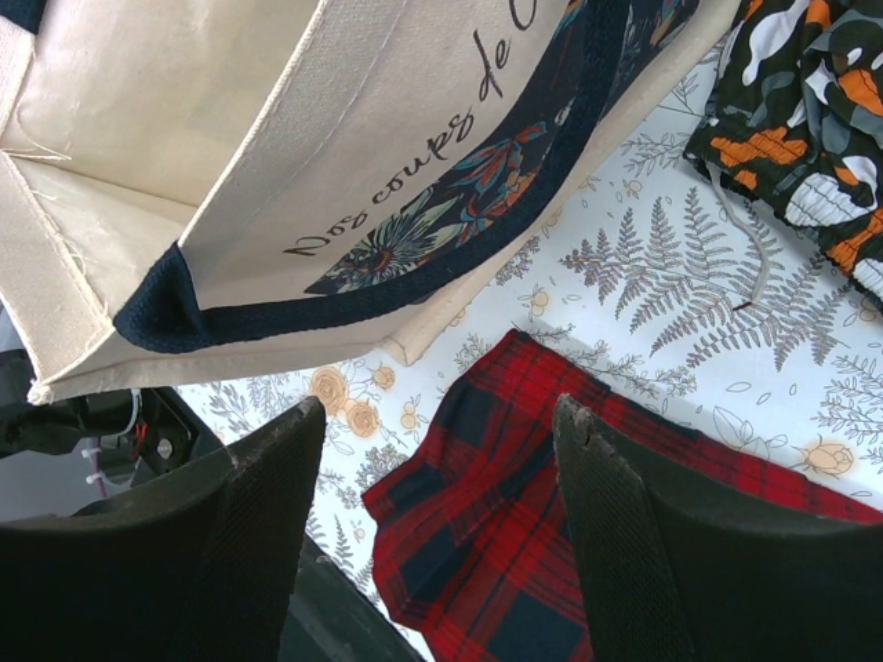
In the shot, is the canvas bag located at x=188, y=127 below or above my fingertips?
above

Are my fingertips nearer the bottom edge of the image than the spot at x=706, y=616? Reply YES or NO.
NO

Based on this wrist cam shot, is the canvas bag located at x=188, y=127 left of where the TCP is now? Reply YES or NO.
YES

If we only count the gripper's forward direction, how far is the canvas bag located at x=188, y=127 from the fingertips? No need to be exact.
roughly 0.19 m

